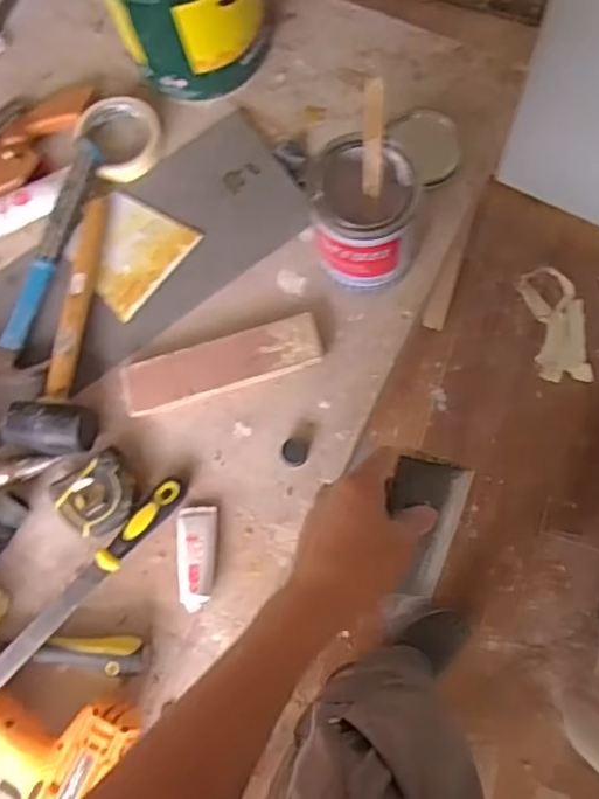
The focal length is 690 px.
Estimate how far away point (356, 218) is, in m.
0.63
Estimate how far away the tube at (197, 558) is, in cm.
65.8
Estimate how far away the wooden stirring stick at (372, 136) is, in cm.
62.3
